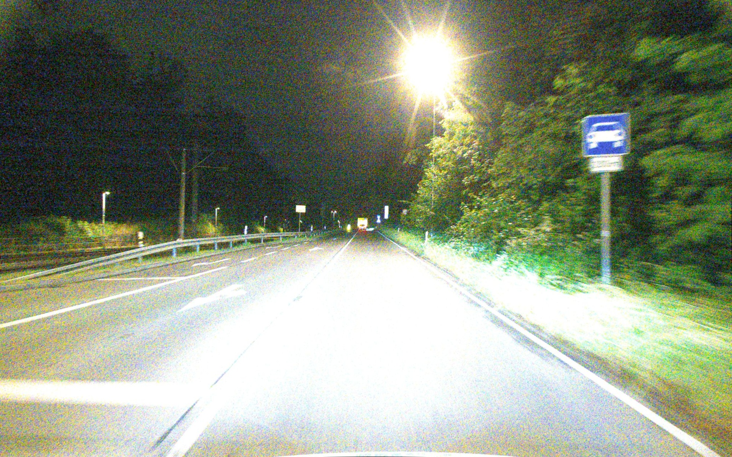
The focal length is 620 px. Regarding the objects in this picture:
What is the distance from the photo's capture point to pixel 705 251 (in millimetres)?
9391

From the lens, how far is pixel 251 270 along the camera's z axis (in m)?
19.8

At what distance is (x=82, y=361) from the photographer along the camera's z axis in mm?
6592

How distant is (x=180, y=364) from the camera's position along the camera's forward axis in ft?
21.3

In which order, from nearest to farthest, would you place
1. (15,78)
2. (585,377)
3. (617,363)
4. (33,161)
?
(585,377), (617,363), (15,78), (33,161)

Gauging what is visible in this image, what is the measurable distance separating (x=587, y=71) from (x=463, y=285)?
5.68 metres

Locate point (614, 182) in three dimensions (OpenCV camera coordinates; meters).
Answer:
(4.79, -0.79, 12.16)

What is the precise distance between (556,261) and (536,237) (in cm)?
94

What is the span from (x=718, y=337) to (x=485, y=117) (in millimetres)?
20600

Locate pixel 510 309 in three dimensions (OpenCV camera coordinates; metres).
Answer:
(2.49, 1.45, 11.04)

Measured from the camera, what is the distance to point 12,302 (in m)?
11.9

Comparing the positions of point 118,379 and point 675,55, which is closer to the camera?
point 118,379

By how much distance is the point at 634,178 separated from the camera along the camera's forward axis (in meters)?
10.9

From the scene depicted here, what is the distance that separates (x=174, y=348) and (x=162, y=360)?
2.01ft

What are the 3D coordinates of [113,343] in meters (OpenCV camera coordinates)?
(-3.18, 1.39, 7.56)

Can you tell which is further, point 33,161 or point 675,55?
point 33,161

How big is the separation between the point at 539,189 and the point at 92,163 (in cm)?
5348

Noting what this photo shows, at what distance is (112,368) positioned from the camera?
6316 millimetres

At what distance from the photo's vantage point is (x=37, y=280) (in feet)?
51.6

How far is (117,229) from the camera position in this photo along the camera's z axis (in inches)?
2008

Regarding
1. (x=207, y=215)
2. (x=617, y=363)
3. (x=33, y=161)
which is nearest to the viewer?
(x=617, y=363)

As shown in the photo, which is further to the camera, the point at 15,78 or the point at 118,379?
the point at 15,78

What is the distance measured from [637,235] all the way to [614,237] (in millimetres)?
695
